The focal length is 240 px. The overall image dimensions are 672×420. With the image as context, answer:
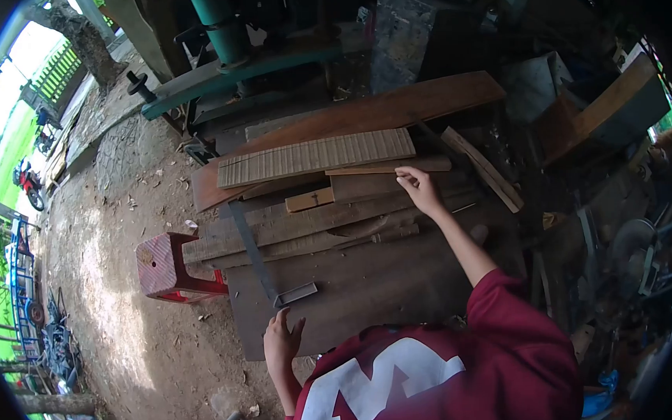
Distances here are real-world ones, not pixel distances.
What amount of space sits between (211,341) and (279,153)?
4.429 ft

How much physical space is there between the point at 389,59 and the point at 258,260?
4.427 feet

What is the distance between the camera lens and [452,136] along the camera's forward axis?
0.582 metres

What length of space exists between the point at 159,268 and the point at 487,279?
119.3 centimetres

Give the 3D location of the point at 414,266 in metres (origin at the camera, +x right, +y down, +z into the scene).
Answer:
(0.199, 0.143, 0.574)

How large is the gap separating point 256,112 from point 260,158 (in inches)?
8.81

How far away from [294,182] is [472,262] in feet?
1.440

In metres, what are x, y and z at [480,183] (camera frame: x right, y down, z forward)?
(0.391, -0.070, 0.560)

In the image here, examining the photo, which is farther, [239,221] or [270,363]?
[239,221]

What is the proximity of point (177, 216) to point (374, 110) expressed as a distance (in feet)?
5.129

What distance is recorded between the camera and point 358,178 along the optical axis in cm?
55.1

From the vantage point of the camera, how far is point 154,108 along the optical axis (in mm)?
510

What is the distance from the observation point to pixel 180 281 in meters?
0.864

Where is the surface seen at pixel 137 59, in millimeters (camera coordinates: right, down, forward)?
(-2505, -1917, 1769)

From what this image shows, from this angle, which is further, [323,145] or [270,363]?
[323,145]

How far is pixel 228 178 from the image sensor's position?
1.737ft

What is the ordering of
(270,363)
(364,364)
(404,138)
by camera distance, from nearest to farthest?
1. (364,364)
2. (270,363)
3. (404,138)

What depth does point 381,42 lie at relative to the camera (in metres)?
1.143

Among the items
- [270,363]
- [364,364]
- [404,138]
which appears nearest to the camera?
[364,364]

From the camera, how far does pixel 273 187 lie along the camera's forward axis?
59.2cm

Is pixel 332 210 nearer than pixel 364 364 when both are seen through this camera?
No

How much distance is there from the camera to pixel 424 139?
1.794 feet

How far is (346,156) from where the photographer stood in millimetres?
530
